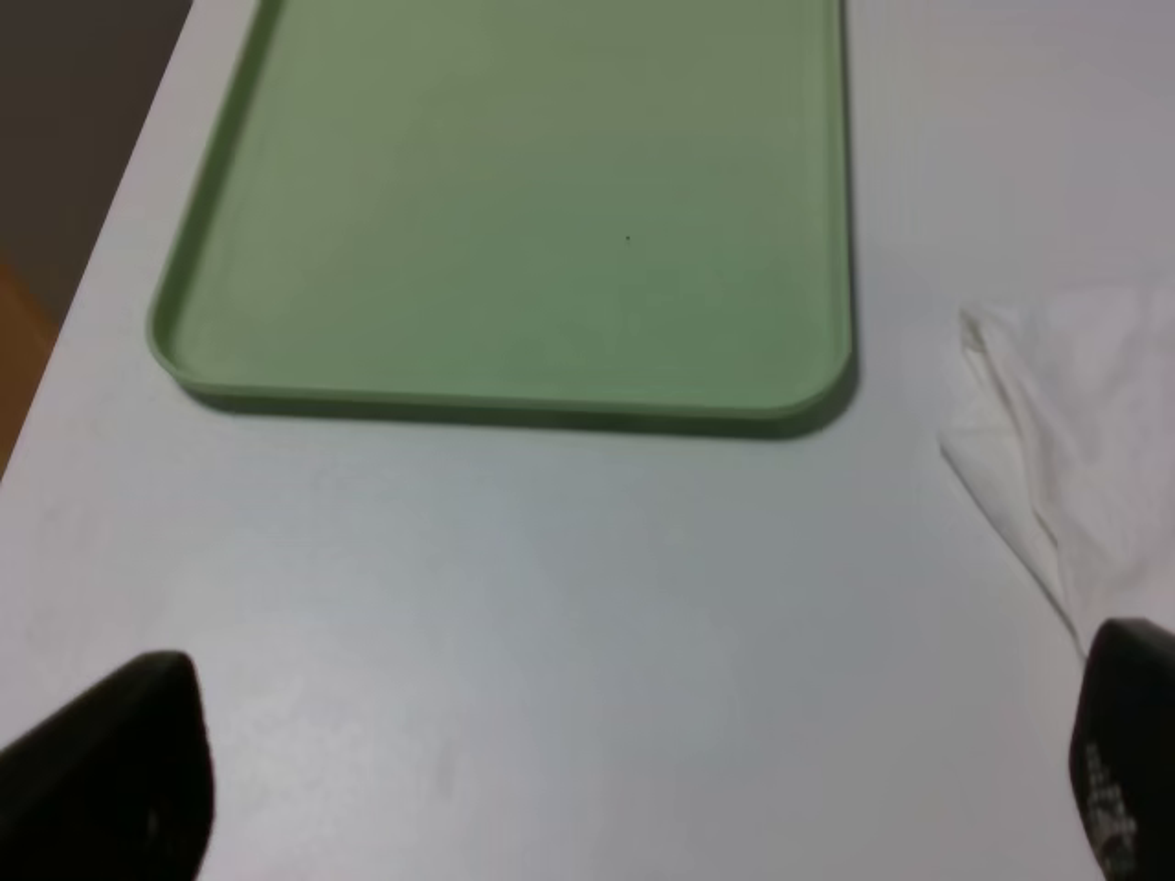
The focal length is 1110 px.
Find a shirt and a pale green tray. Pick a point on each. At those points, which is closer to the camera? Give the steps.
Shirt: pixel (1084, 457), depth ~ 35.8 cm
Pale green tray: pixel (516, 202), depth ~ 44.3 cm
Compare the depths: 35.8 < 44.3
Closer to the camera: shirt
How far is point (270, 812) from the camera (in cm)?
30.9
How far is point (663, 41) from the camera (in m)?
0.49
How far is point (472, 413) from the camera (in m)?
0.39
